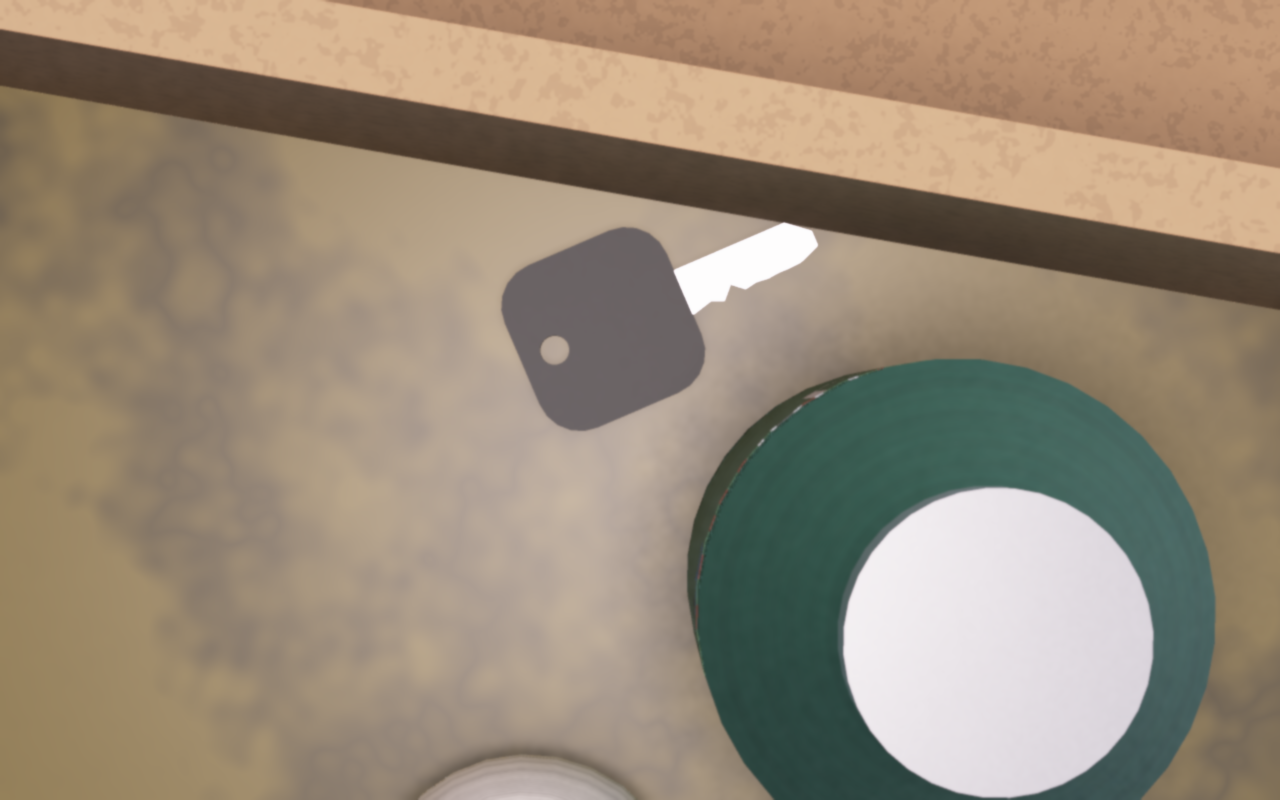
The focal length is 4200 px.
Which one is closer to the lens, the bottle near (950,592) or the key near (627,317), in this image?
the bottle

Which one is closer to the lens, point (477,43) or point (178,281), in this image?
point (477,43)

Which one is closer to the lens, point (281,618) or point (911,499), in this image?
point (911,499)

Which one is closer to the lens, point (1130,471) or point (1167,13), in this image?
point (1130,471)

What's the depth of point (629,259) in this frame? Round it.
23 inches

